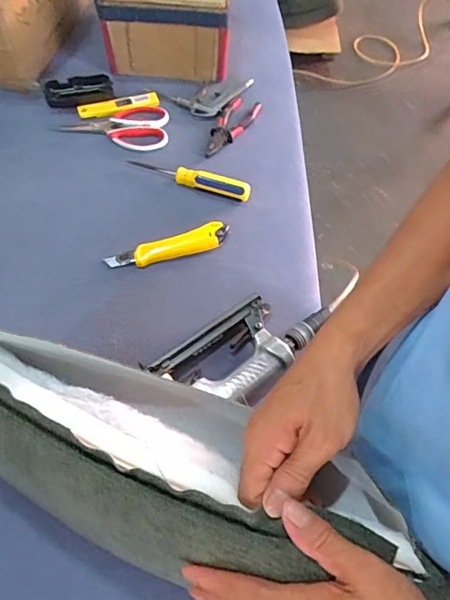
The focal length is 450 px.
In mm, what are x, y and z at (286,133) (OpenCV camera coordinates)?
(107, -288, 785)

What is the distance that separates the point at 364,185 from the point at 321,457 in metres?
1.65

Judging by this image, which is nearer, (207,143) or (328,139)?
(207,143)

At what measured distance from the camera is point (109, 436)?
0.32m

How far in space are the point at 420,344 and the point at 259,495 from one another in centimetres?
15.6

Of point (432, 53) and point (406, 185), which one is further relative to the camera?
point (432, 53)

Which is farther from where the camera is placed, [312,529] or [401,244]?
[401,244]

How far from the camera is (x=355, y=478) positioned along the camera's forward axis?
13.21 inches

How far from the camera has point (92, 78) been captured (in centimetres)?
79.0

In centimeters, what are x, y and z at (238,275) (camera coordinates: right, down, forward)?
(1.9, -3.5, 63.5)

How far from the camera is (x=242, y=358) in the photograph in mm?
566

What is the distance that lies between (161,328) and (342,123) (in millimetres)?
1631

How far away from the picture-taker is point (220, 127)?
753mm

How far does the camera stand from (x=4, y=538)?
0.46 meters

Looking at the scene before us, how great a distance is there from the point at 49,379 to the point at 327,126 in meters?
1.82

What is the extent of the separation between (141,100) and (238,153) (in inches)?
8.14

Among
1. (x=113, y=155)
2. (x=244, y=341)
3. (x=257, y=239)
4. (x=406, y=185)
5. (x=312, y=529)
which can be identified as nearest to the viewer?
(x=312, y=529)

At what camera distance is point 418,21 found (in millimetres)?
2082

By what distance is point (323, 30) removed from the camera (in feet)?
6.57

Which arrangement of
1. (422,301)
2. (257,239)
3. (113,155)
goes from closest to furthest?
(422,301) → (257,239) → (113,155)

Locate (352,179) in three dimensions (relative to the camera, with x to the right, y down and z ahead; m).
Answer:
(0.503, -0.473, 1.782)

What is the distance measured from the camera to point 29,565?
1.492 feet

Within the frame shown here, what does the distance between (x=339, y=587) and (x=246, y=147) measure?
63.6 cm
